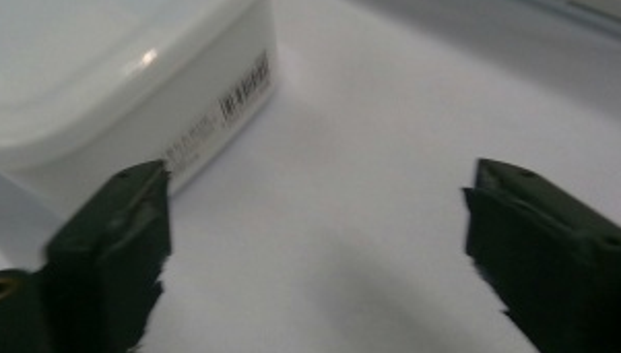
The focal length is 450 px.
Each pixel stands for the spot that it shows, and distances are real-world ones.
What distance is there between pixel (x=283, y=193) and pixel (x=293, y=60)? A rough figure will do. Answer in a sentence.
Answer: A straight line from pixel (x=283, y=193) to pixel (x=293, y=60) would be 7 centimetres long.
What distance is there between pixel (x=518, y=36) and pixel (x=27, y=143)? A rough figure will do. Answer in a sentence.
Answer: A straight line from pixel (x=518, y=36) to pixel (x=27, y=143) would be 19 centimetres long.
What distance is there between pixel (x=378, y=316) and pixel (x=77, y=314)? A rough figure will do. Answer in a sentence.
Answer: A straight line from pixel (x=378, y=316) to pixel (x=77, y=314) would be 10 centimetres long.
What's the range from the camera to pixel (x=378, y=316)? A rough figure will do. Answer in a sentence.
Answer: Looking through the camera, pixel (x=378, y=316) is about 14 centimetres away.
Estimate how far from the lens pixel (x=27, y=143) is. A rough figure will do. Answer in a sentence.
Answer: The camera sees pixel (x=27, y=143) at a depth of 11 centimetres.
In terms of distance to the camera, which is greater: pixel (x=44, y=211) or pixel (x=77, y=314)? Answer in a sentence.
Answer: From the camera's viewpoint, the farther of pixel (x=44, y=211) and pixel (x=77, y=314) is pixel (x=44, y=211).
Estimate the camera's range to pixel (x=518, y=36). A rough figure will do. Answer in a sentence.
Answer: The z-distance from the camera to pixel (x=518, y=36) is 20 centimetres.
